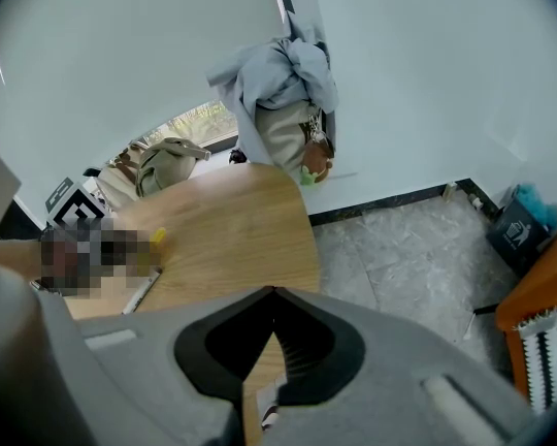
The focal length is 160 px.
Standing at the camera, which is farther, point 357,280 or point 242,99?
point 357,280

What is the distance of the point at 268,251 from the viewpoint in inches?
8.53

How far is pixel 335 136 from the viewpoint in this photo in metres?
0.408

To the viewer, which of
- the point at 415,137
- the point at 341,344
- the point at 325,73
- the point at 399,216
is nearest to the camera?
the point at 341,344

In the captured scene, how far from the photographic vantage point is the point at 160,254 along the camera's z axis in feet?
0.867

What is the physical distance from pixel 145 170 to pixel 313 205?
0.637 meters

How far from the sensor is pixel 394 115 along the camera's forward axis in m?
0.356

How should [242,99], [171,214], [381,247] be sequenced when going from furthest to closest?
[381,247]
[171,214]
[242,99]

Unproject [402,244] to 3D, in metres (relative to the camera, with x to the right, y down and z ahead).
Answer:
(0.544, 0.101, 0.579)

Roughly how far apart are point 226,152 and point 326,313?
744 mm

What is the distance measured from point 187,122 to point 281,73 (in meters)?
0.821

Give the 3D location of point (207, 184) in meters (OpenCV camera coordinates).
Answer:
(-0.186, -0.100, 0.380)

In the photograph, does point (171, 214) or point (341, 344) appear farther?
point (171, 214)

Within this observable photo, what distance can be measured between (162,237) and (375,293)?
684 millimetres

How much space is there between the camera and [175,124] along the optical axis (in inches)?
28.68

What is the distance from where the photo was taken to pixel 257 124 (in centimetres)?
31.4

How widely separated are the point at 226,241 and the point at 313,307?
198 mm

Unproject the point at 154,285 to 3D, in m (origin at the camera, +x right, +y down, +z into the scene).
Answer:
(-0.216, 0.113, 0.222)

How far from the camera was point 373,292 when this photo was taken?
509mm

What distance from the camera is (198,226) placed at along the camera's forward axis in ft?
0.936

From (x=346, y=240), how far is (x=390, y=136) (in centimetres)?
45.2

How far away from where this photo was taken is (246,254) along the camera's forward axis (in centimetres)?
22.2

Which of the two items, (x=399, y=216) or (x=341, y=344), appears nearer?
(x=341, y=344)
